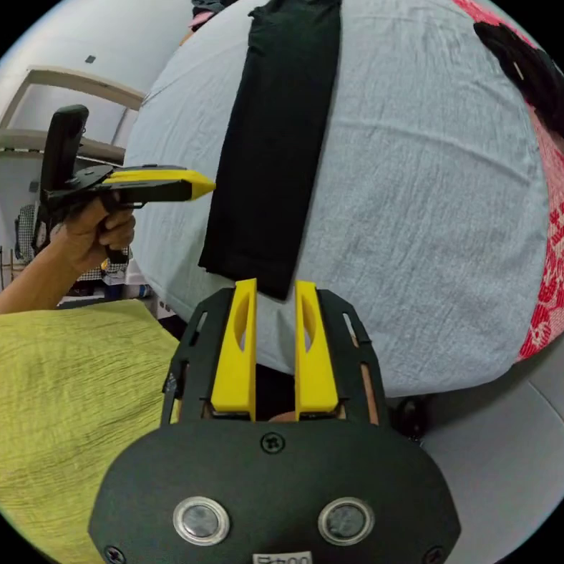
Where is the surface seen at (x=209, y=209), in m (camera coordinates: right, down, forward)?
(-0.129, -0.131, 0.330)

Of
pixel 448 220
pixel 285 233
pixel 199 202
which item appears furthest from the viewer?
pixel 199 202

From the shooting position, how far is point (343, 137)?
219mm

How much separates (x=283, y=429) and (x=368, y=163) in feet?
0.880

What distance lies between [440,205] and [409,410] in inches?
48.97

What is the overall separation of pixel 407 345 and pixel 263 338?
193mm

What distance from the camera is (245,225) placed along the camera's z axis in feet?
0.938

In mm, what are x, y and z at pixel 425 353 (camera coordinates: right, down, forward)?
(165, 80, 185)

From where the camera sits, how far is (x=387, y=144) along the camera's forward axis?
194 mm

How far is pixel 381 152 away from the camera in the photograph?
19.9 cm

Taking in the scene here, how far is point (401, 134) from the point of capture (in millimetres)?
184

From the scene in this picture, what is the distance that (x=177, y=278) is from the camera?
0.380m

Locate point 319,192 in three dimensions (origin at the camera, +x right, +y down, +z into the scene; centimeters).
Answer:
(4.8, -11.5, 23.9)

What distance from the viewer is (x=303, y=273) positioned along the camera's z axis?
252mm

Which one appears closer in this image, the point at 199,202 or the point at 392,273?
the point at 392,273

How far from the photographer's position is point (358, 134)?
21.0 cm

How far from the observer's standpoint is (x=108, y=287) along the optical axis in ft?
5.118

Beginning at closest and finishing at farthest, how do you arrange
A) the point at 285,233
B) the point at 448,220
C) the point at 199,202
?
1. the point at 448,220
2. the point at 285,233
3. the point at 199,202

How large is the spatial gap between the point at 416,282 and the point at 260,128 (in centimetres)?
31.6

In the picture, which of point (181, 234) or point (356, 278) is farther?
point (181, 234)

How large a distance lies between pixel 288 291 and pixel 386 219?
149 mm

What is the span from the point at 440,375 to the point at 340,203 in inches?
9.42
